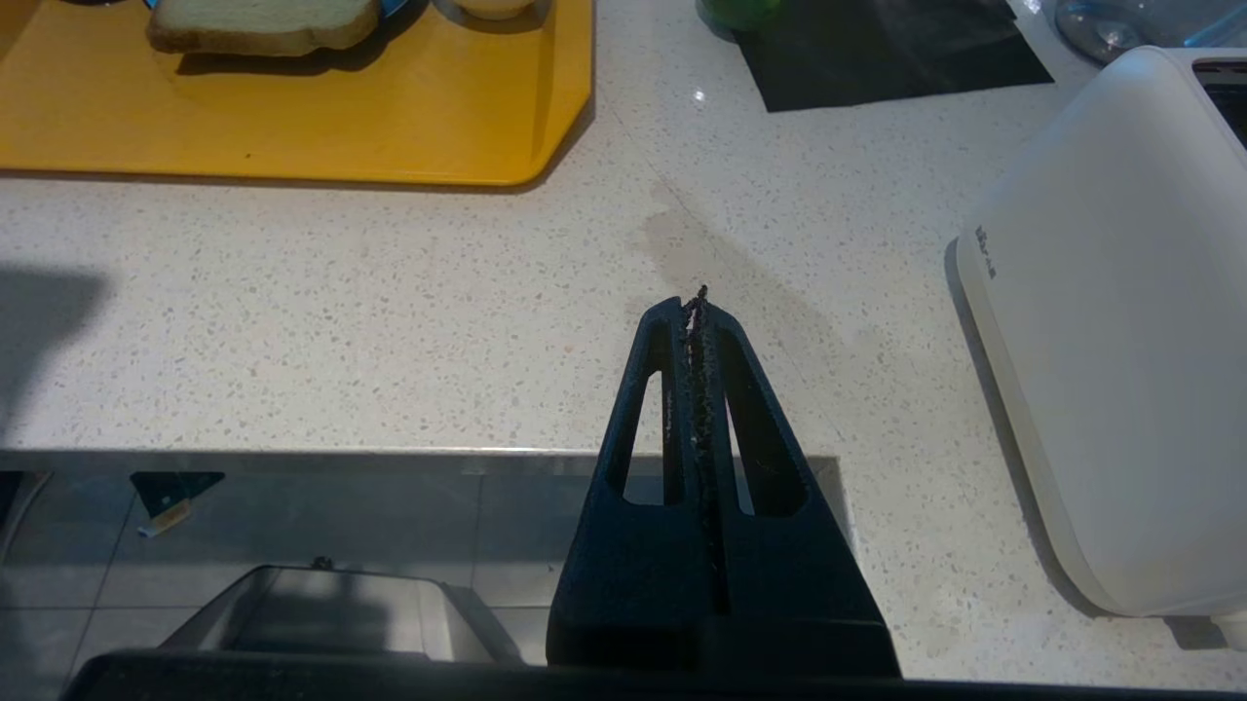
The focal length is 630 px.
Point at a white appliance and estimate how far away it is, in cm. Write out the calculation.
Pixel: (1102, 244)
Opposite edges: (1101, 73), (1101, 606)
Span in the image = 606 - 73 = 533 px
True span ≈ 24.2 cm
Distance = focal length · true span / span in the image = 630 · 24.2 / 533 = 28.6 cm
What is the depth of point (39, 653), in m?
1.003
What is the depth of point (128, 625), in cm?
103.1
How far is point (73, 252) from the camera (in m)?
0.360
